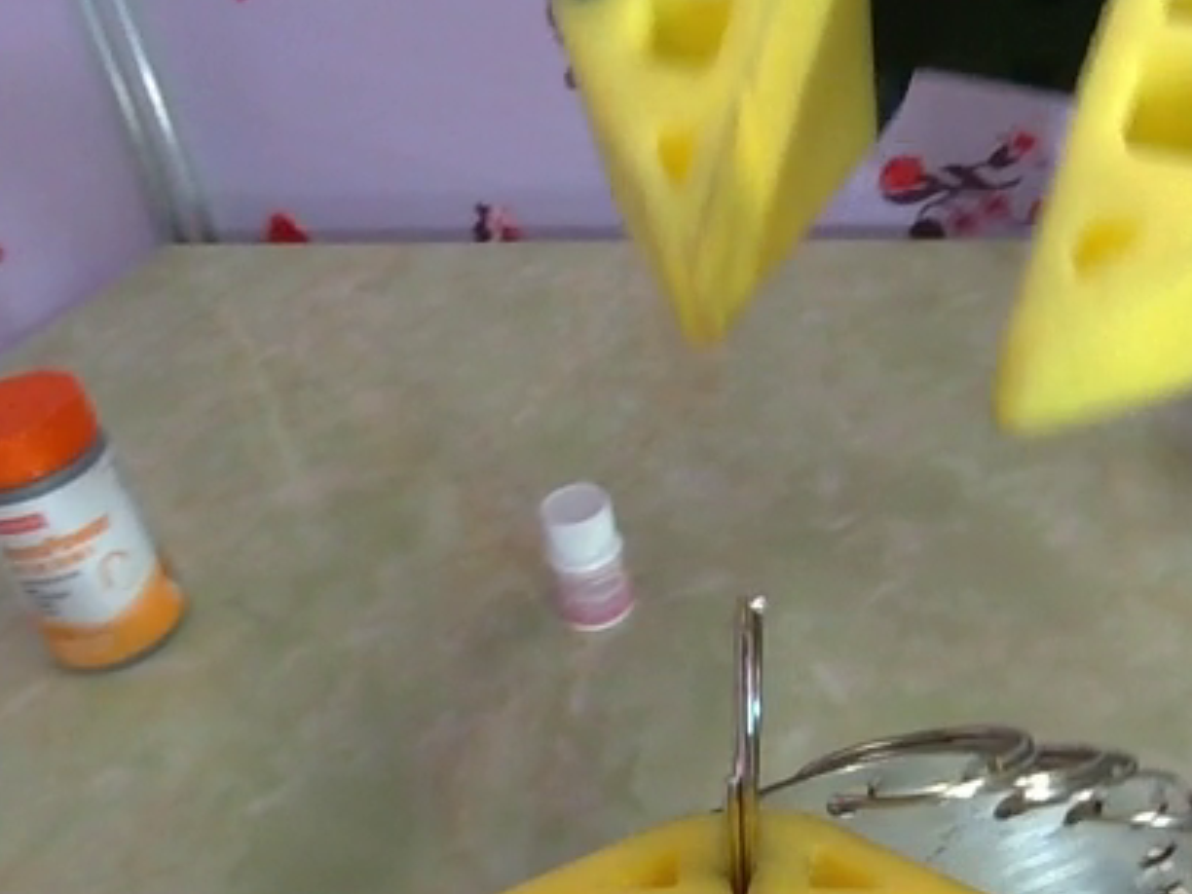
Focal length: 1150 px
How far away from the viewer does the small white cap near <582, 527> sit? 41.3 cm
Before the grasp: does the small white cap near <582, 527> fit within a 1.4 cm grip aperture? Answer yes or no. no
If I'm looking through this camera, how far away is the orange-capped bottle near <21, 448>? 39.2 cm
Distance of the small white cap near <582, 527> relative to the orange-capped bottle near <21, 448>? 19.4 cm
